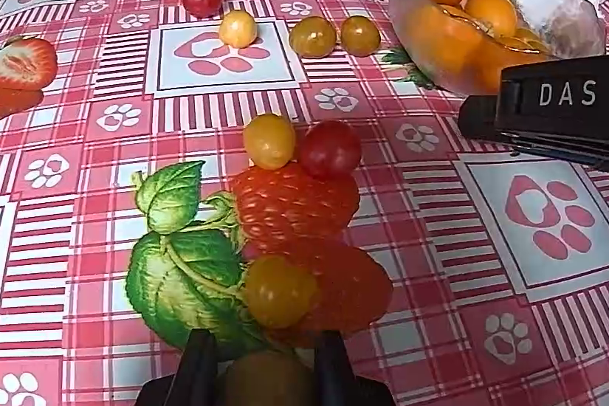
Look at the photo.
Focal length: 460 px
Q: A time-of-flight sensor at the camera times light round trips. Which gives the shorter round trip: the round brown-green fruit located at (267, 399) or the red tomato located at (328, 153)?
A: The round brown-green fruit
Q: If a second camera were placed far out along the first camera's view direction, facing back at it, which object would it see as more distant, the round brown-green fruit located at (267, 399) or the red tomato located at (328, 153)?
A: The round brown-green fruit
